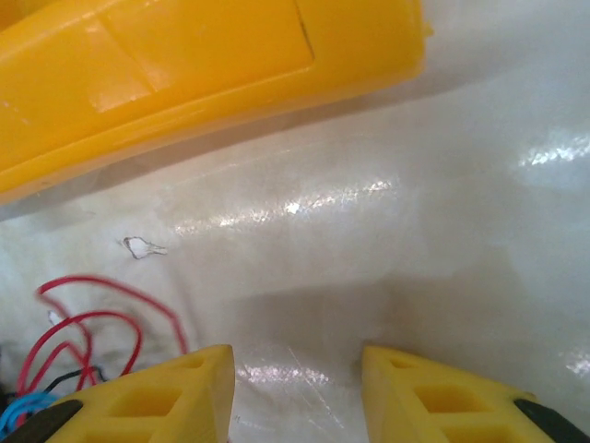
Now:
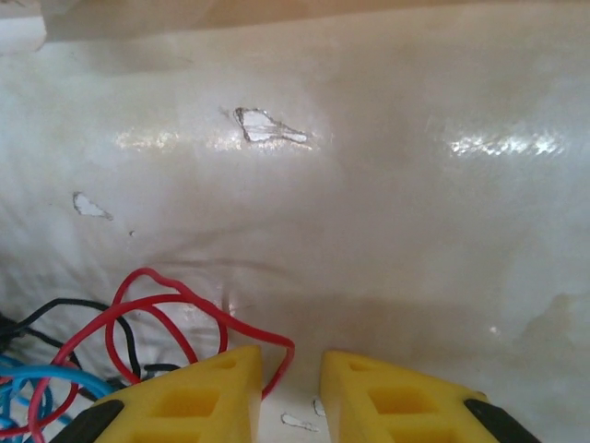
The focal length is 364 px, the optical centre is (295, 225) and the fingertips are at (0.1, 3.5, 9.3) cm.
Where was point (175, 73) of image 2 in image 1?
[86, 222]
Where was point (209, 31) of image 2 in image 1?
[99, 192]
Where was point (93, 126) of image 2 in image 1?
[48, 265]
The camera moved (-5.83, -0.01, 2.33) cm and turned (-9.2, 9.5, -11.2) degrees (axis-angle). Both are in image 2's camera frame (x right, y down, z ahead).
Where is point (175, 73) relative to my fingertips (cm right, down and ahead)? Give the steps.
Same point in image 1: (86, 222)
Lens distortion: small
Corrected for the turn = (86, 222) rotated by (9.2, -9.5, 11.2) degrees = (1, 106)
Disparity in x = 1 - 175 = -174 px
Pixels from centre = 1 - 295 = -294 px
Depth = (focal length × move right - pixels from centre × move ahead) / disparity = (364 × (-5.83) - (-294) × 2.33) / (-174) = (-2122.12 - (-685.02)) / (-174) = -1437.1 / (-174) = 8.3 cm
Right of the camera = (x - centre x) × depth / focal length = (175 - 295) × 8.3 / 364 = -2.7 cm
Down from the camera = (y - centre y) × depth / focal length = (73 - 225) × 8.3 / 364 = -3.5 cm
From the fingertips = (right, down, depth) - fingertips = (-2.7, -3.5, 8.3) - (0.1, 3.5, 9.3) = (-2.8, -7.0, -1.0) cm
Between the fingers? no
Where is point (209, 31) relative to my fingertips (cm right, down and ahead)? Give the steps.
Same point in image 1: (99, 192)
Lens distortion: small
Corrected for the turn = (99, 192) rotated by (9.2, -9.5, 11.2) degrees = (21, 74)
Disparity in x = 21 - 209 = -188 px
Pixels from centre = 21 - 295 = -274 px
Depth = (focal length × move right - pixels from centre × move ahead) / disparity = (364 × (-5.83) - (-274) × 2.33) / (-188) = (-2122.12 - (-638.42)) / (-188) = -1483.7 / (-188) = 7.9 cm
Right of the camera = (x - centre x) × depth / focal length = (209 - 295) × 7.9 / 364 = -1.9 cm
Down from the camera = (y - centre y) × depth / focal length = (31 - 225) × 7.9 / 364 = -4.2 cm
From the fingertips = (right, down, depth) - fingertips = (-1.9, -4.2, 7.9) - (0.1, 3.5, 9.3) = (-2.0, -7.7, -1.4) cm
Between the fingers? no
